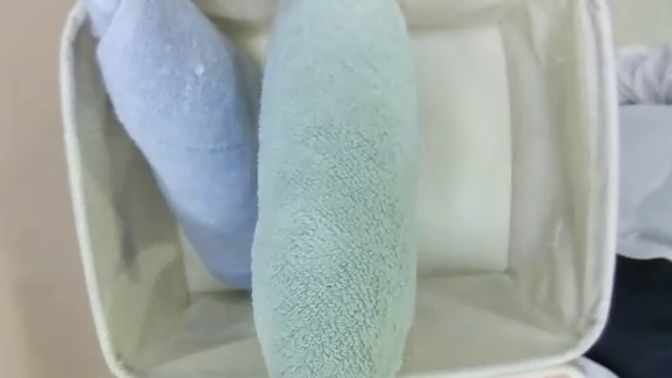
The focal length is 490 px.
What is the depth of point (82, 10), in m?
0.207
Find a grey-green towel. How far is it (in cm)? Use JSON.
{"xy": [336, 264], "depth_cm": 12.5}
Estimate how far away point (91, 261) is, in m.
0.237
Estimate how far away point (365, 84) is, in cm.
16.4
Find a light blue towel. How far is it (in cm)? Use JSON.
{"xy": [173, 113], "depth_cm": 21.5}
